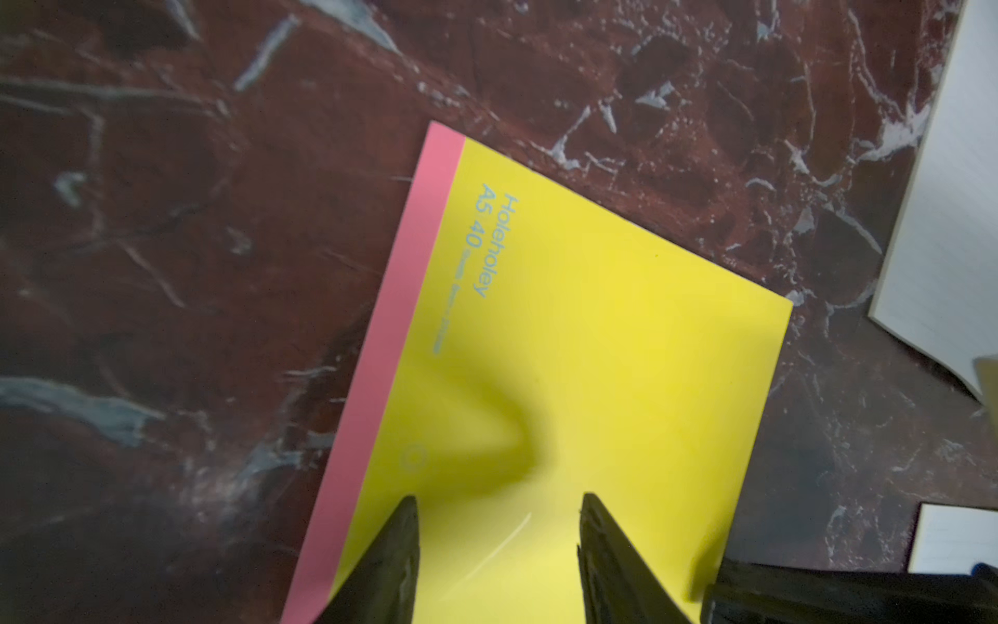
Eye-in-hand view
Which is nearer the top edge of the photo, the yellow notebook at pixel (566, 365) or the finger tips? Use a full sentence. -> The yellow notebook at pixel (566, 365) is closer to the top edge than the finger tips.
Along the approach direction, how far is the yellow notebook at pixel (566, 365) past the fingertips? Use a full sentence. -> Looking down the gripper's axis, the fingertips are behind the yellow notebook by 3.2cm.
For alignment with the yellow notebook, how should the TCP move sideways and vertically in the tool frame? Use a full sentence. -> Aiming the tool tip at the yellow notebook without moving forward requires 2.2cm to the right and 2.1cm up.
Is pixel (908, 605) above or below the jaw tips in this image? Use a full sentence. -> Pixel (908, 605) appears below the jaw tips in the image.
